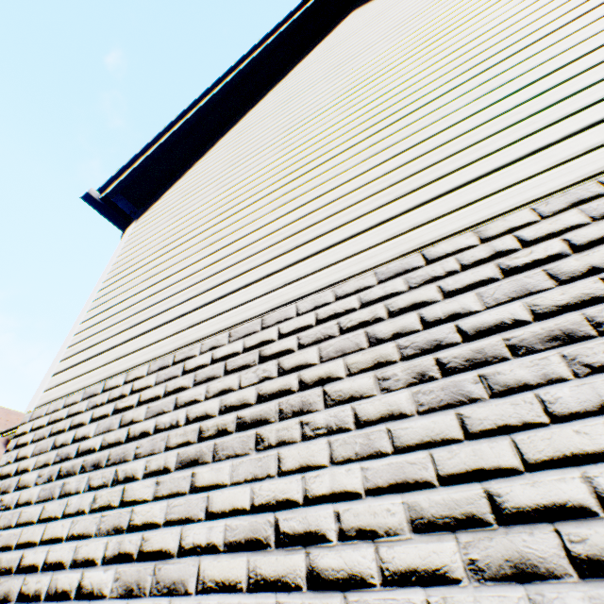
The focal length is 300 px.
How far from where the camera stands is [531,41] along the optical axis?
2205 millimetres

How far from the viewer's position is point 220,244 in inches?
112

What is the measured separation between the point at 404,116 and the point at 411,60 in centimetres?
113

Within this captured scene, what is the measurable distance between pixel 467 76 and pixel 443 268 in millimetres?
1934

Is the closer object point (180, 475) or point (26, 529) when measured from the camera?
point (180, 475)

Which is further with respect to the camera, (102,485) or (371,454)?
(102,485)

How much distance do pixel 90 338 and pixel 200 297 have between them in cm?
156

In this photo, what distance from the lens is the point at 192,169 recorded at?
4.98 m

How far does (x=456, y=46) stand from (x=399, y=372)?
3.18 m

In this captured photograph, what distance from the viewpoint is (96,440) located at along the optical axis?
2.07 metres

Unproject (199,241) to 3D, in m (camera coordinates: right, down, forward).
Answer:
(-1.07, -0.63, 3.15)

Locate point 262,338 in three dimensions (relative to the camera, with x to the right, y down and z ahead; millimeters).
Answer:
(-237, 220, 1828)

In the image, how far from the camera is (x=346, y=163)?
2.54 metres

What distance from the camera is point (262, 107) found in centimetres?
503

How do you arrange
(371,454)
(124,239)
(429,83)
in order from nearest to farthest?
1. (371,454)
2. (429,83)
3. (124,239)

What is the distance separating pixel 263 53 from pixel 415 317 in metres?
6.00

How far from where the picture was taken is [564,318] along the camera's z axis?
1.09 metres

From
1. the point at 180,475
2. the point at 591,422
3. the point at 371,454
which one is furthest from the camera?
the point at 180,475

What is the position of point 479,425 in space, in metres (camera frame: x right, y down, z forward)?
(0.61, 0.42, 1.04)

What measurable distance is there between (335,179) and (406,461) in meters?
2.10

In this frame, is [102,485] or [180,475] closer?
[180,475]

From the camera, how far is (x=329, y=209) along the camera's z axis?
89.4 inches

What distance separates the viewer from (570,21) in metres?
2.11
